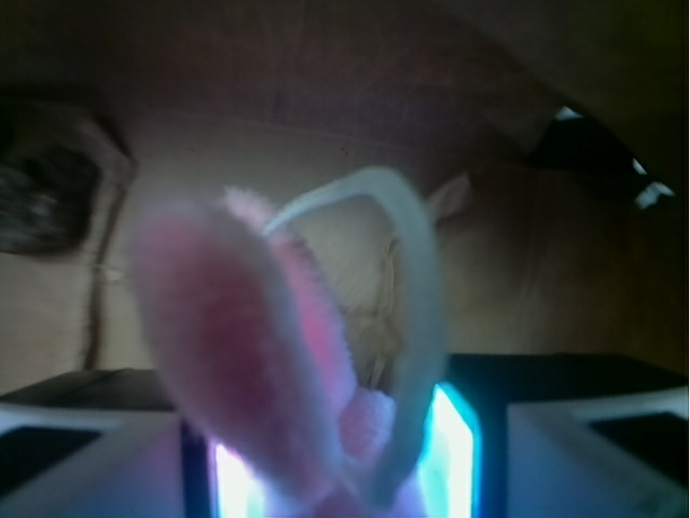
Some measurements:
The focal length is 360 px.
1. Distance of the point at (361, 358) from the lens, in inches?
approx. 5.1 inches
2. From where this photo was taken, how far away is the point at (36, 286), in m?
approx. 0.115 metres
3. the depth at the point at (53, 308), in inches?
approx. 4.5 inches
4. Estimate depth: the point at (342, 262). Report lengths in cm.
approx. 13.0 centimetres
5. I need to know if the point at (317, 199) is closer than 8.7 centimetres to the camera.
no
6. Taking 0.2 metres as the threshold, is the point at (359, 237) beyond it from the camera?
no
